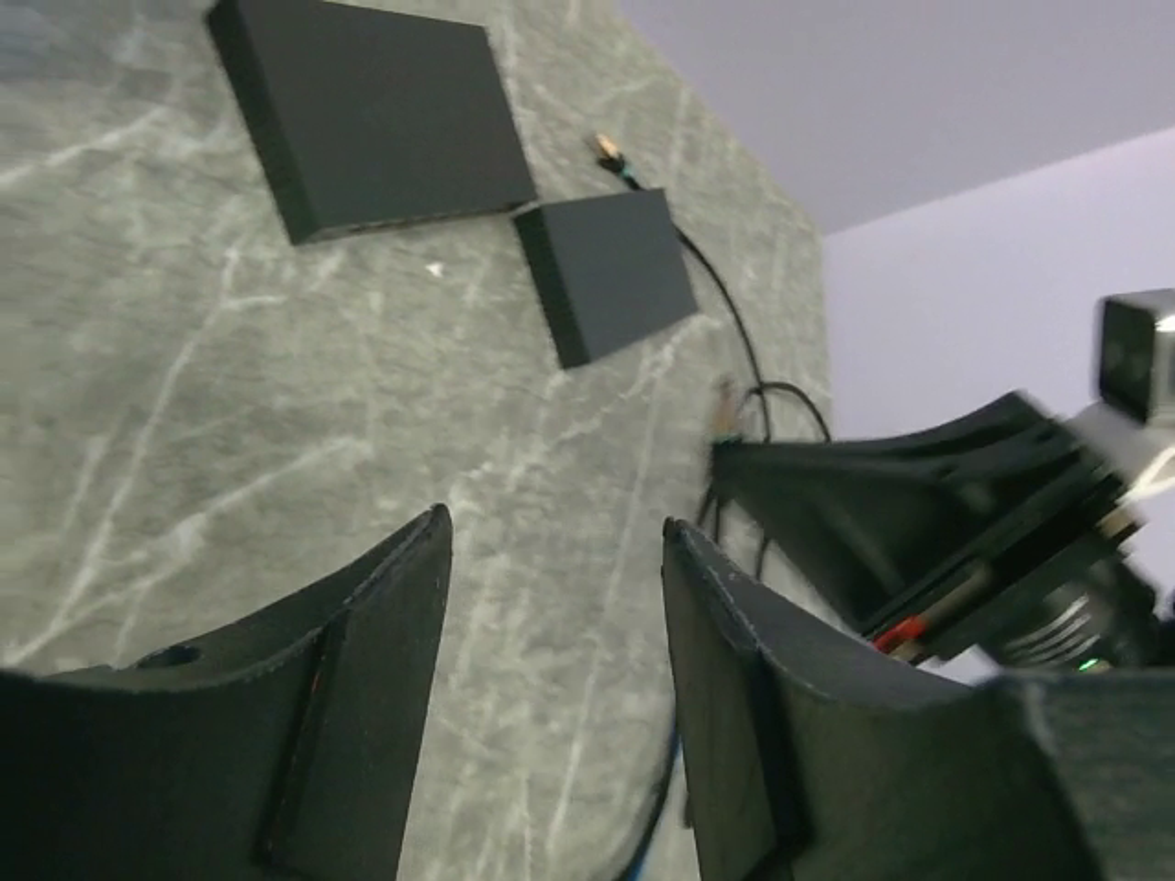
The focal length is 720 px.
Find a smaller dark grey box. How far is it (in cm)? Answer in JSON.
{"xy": [606, 261], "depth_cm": 47.0}
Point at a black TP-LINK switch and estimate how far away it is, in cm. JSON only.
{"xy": [377, 111], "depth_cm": 33.5}
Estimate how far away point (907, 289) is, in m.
0.853
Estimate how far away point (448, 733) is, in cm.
35.2
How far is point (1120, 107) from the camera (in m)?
0.696
